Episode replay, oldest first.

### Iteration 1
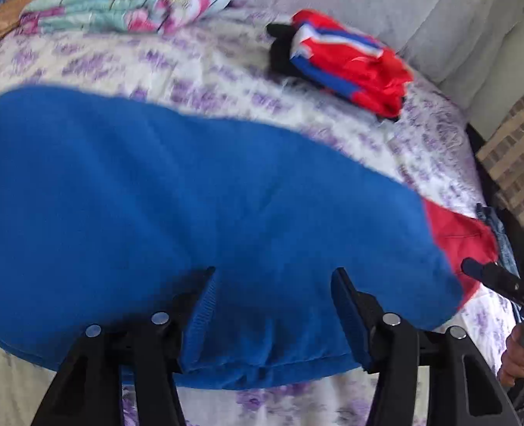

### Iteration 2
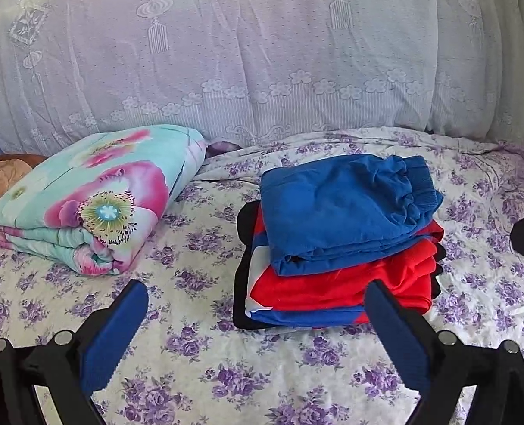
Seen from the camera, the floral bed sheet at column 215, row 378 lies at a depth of 0.24 meters.
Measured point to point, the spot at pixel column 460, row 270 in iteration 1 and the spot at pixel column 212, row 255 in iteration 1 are 0.28 meters apart.
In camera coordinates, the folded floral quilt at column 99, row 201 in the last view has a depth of 0.35 meters.
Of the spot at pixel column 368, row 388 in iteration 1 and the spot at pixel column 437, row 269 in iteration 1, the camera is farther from the spot at pixel column 437, row 269 in iteration 1.
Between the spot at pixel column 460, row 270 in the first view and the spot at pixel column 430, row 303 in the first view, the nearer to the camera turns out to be the spot at pixel column 430, row 303 in the first view.
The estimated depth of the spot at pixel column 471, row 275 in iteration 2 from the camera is 0.36 meters.
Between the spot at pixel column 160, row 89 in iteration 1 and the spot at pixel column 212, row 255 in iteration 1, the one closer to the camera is the spot at pixel column 212, row 255 in iteration 1.
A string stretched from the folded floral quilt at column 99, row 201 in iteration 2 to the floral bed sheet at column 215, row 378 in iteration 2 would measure 0.30 meters.
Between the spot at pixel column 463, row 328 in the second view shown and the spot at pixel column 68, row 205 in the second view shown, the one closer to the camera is the spot at pixel column 463, row 328 in the second view shown.
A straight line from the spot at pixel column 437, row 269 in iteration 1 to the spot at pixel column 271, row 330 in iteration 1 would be 0.19 meters long.
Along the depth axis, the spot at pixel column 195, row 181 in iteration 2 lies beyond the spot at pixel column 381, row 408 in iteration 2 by 0.42 meters.
